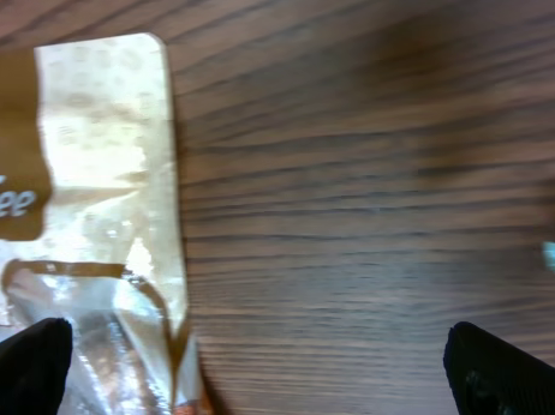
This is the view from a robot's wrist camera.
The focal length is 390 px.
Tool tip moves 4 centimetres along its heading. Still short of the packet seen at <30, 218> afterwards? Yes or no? yes
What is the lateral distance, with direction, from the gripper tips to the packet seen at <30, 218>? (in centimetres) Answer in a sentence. Compared with the fingertips, the packet seen at <30, 218> sits off to the side by 8.4 centimetres to the left.
